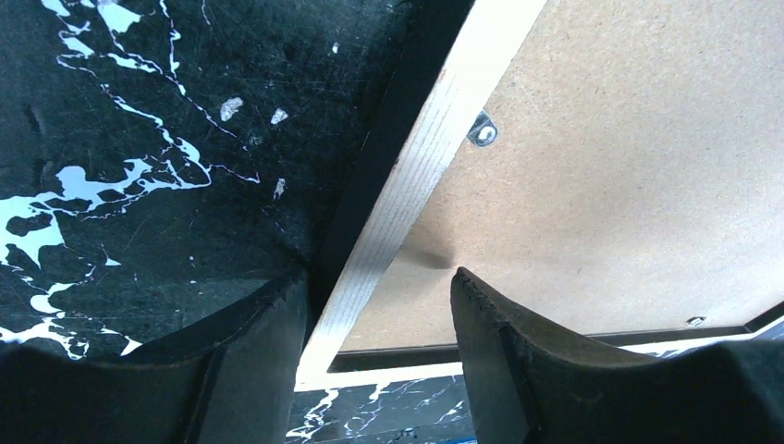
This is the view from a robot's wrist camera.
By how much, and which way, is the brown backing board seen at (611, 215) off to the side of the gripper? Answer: 9.4 cm to the right
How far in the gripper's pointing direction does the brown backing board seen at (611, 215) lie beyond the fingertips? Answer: 2.4 cm
